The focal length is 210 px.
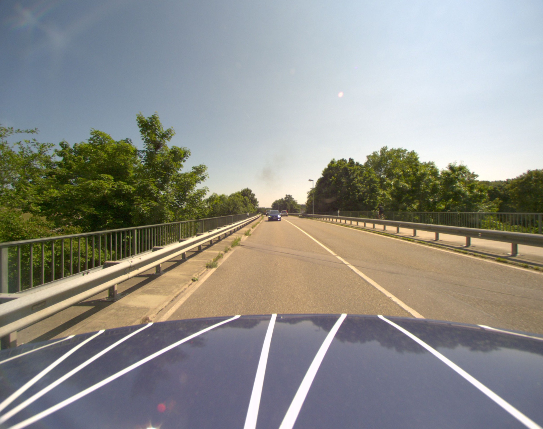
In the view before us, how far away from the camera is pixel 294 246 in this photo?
888 cm

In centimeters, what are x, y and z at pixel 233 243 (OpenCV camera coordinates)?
(-184, 138, 991)

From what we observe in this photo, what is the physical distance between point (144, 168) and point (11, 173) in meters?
6.99

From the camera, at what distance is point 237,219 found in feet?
66.7

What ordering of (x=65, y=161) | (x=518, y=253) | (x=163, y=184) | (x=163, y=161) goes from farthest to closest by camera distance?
(x=65, y=161), (x=163, y=161), (x=163, y=184), (x=518, y=253)

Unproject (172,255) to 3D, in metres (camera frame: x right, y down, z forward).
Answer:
(-2.24, 0.92, 4.71)

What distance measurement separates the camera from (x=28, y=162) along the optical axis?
3.99m

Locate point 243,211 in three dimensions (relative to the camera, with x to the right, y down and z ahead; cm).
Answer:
(-656, -69, 4904)

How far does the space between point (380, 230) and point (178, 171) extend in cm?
1203

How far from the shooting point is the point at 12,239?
208 inches

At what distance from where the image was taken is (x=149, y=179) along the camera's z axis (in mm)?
10401

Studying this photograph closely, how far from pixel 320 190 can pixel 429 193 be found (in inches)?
933

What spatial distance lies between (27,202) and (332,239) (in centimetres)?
1001

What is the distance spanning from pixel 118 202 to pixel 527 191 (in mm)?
73328

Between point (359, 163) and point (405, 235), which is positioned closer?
point (405, 235)

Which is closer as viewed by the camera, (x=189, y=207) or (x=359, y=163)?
(x=189, y=207)

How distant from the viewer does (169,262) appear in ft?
15.5

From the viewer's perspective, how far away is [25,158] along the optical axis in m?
3.98

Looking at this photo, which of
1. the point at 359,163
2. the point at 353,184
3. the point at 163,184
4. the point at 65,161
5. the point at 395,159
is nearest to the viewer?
the point at 163,184

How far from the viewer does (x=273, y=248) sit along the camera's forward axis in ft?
29.0

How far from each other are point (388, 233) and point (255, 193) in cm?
5426

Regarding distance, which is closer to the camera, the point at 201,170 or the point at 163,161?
the point at 201,170

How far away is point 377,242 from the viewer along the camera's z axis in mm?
9074
